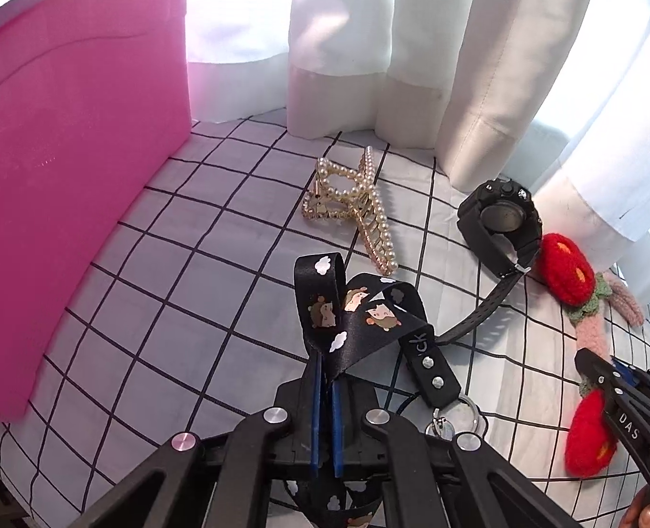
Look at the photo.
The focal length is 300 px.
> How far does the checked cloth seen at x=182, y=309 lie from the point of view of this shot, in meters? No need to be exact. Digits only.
0.16
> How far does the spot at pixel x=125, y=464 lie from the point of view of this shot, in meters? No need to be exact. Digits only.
0.10
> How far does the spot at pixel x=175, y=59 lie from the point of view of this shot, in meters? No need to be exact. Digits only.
0.16
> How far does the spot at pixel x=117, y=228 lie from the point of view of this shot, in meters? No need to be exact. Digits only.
0.18
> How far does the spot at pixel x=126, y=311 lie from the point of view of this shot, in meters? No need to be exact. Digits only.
0.15
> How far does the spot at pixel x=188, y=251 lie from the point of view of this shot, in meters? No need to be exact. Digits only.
0.18
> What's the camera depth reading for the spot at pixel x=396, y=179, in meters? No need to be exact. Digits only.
0.23
